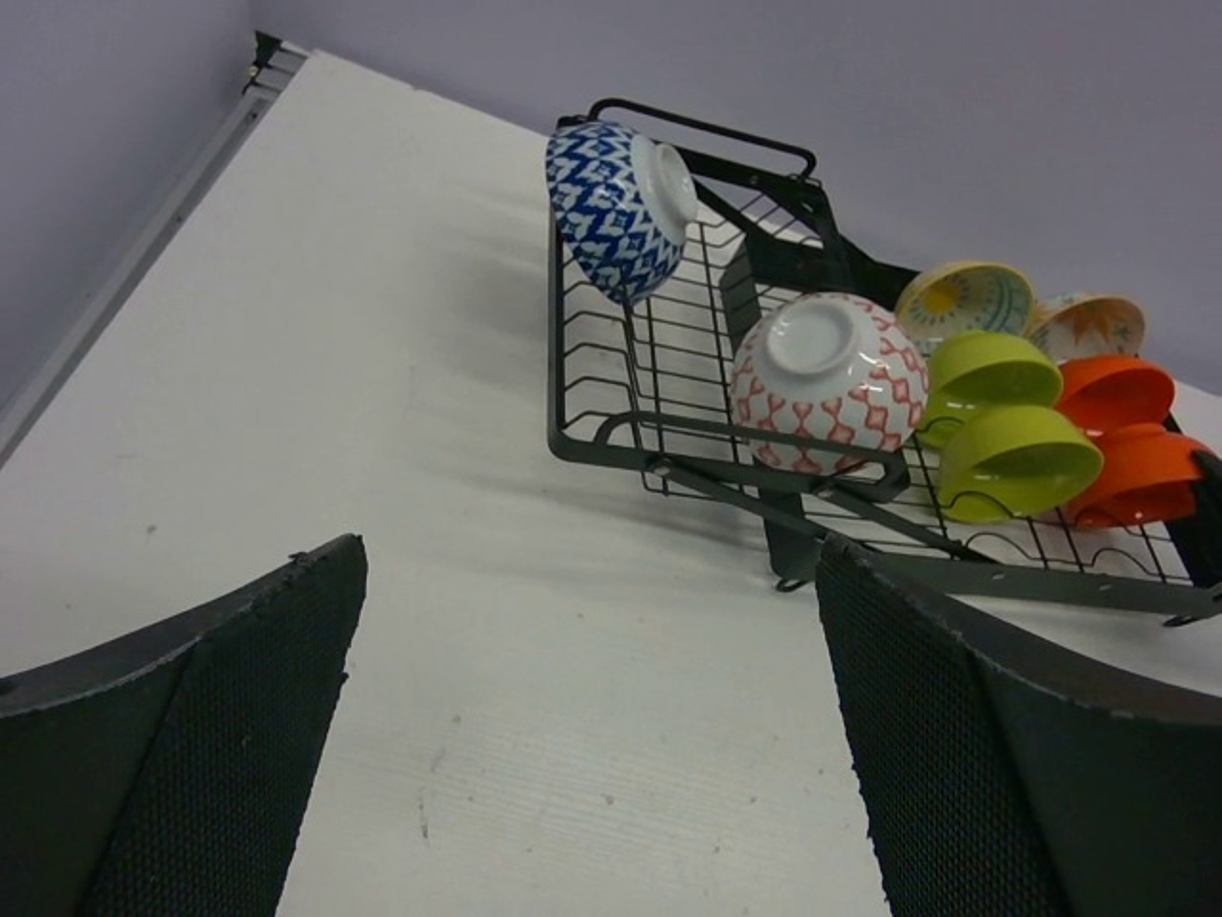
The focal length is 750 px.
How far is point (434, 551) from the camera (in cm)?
43.7
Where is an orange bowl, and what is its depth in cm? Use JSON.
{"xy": [1142, 486], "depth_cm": 53.3}
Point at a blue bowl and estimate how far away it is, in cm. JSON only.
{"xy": [621, 190], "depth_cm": 41.6}
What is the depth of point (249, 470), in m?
0.426
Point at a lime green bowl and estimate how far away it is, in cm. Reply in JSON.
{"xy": [1024, 472], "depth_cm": 56.0}
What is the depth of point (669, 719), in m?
0.429
